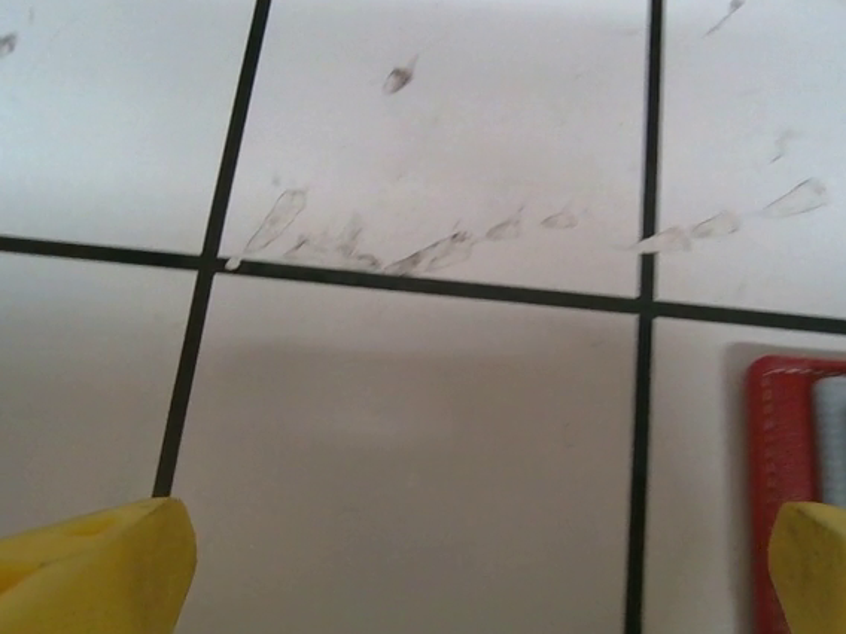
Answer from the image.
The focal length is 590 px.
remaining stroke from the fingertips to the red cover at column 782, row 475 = 2.3 cm
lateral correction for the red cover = right 6.1 cm
